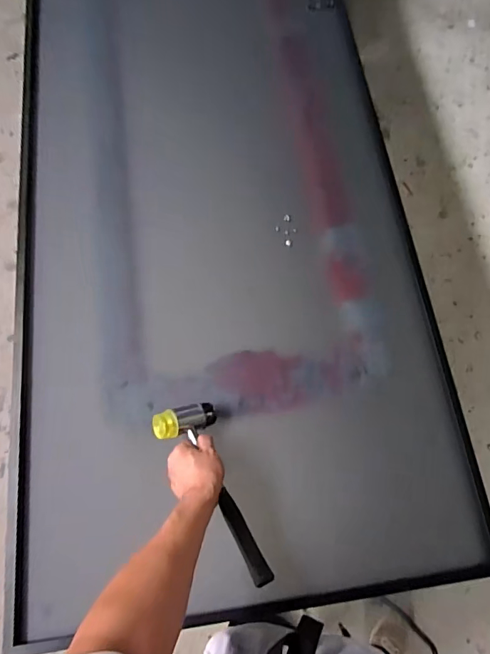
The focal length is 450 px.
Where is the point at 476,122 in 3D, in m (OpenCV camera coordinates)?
(1.103, -0.954, 2.186)

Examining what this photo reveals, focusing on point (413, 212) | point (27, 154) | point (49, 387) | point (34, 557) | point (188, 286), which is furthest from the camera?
point (413, 212)

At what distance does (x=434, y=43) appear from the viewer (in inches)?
93.43

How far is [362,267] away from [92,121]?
0.673 m

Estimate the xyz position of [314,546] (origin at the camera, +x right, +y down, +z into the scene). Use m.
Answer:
(0.118, 0.373, 0.714)

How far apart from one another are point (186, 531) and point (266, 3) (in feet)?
3.941

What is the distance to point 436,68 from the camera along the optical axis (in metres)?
2.320

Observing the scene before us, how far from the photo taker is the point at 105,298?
34.24 inches

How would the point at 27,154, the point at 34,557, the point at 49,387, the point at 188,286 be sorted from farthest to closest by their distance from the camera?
the point at 27,154
the point at 188,286
the point at 49,387
the point at 34,557

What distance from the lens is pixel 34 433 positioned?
0.767 meters

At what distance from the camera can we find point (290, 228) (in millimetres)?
930

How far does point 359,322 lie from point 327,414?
0.183m

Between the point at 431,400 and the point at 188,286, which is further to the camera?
the point at 188,286

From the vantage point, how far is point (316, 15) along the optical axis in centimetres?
118.1

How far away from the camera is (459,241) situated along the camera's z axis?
6.142 feet

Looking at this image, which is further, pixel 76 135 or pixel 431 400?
pixel 76 135

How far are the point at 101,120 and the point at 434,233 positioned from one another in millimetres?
1400

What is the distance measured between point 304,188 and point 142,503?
674 millimetres

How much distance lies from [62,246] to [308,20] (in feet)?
2.665

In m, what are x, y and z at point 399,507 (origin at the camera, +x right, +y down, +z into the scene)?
(0.266, 0.312, 0.725)

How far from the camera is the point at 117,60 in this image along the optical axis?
3.777 feet

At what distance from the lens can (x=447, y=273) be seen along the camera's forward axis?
1.793m

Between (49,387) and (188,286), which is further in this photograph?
(188,286)
